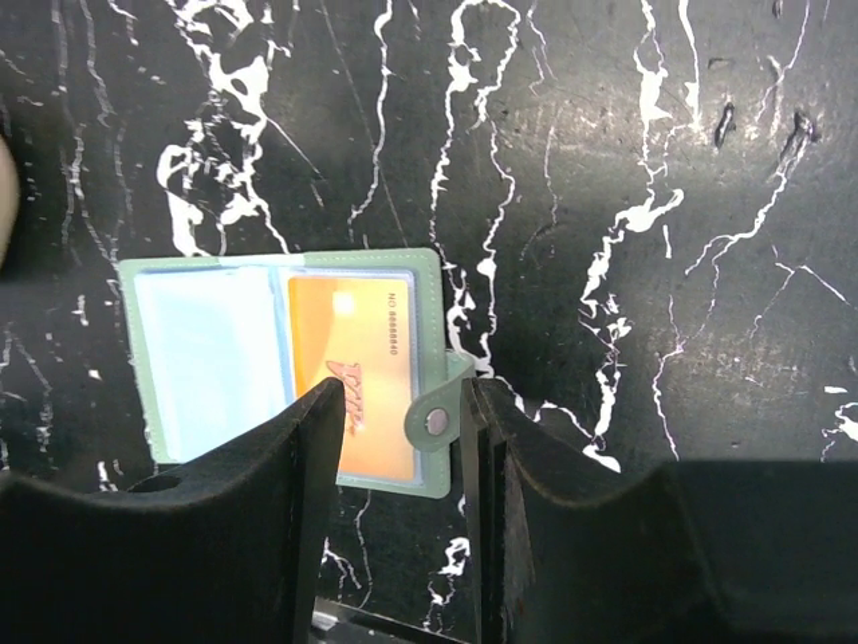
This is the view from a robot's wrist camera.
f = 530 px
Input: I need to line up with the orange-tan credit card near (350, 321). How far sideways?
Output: Something like 2.3 centimeters left.
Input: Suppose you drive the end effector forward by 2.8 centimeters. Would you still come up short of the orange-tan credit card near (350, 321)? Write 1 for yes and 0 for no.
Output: 1
